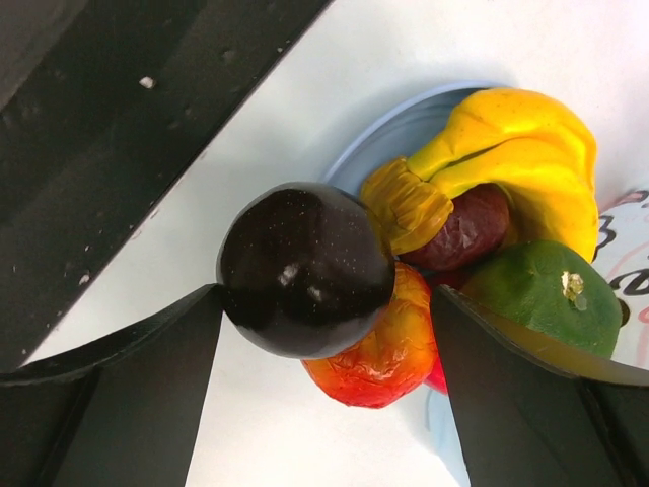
**Where in the image can you see a yellow banana?**
column 516, row 161

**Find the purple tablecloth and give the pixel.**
purple tablecloth not found

**Is pixel column 605, row 247 farther from the camera than the black round fruit, or is it the other way around?**
pixel column 605, row 247

**Locate the green fruit with one point.**
column 548, row 294

